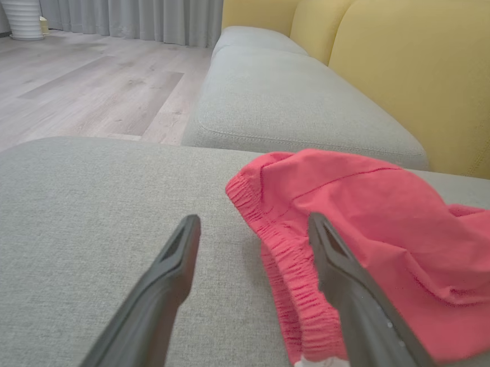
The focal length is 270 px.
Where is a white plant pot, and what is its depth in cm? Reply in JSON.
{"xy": [22, 11], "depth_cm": 238.7}
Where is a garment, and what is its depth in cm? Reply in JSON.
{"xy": [482, 272], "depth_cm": 17.4}
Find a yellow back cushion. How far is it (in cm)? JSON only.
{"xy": [482, 64], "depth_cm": 56.2}
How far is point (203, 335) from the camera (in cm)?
17.5
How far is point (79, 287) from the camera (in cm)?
19.0
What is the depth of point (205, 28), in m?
3.255
